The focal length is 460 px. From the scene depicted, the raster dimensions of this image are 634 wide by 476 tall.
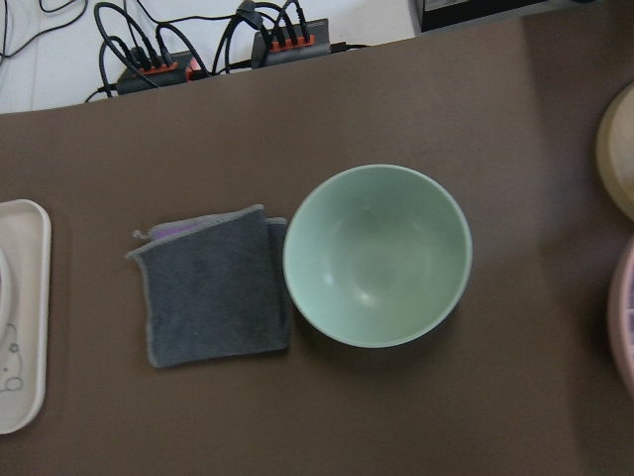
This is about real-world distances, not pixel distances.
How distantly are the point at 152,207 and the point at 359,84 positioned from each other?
229mm

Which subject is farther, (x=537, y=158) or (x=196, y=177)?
(x=196, y=177)

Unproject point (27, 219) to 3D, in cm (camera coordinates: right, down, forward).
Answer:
(-30.1, -1.7, 47.3)

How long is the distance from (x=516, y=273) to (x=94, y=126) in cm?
43.3

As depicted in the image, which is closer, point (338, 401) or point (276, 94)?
point (338, 401)

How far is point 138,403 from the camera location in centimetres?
39.9

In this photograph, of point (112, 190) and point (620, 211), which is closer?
point (620, 211)

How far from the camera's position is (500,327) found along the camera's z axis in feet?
1.135

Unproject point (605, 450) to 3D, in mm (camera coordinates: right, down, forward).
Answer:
(199, 148, 315)

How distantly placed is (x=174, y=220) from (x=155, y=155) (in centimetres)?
7.2

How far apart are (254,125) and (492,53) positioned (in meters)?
0.228

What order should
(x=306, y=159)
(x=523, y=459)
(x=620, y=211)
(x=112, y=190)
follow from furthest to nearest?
(x=112, y=190) > (x=306, y=159) > (x=620, y=211) > (x=523, y=459)

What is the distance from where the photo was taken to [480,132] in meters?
0.390

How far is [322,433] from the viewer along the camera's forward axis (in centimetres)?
36.0

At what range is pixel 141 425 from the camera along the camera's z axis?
1.293 feet

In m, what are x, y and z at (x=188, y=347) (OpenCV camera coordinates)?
(-0.115, 0.098, 0.405)

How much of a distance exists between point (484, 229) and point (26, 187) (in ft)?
1.503

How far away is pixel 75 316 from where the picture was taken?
43.4 cm

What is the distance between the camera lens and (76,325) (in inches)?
16.99

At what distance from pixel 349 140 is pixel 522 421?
0.880 ft

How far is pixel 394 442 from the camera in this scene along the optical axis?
347mm

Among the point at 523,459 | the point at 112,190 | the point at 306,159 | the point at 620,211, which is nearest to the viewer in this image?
the point at 523,459

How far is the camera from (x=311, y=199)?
0.361 metres
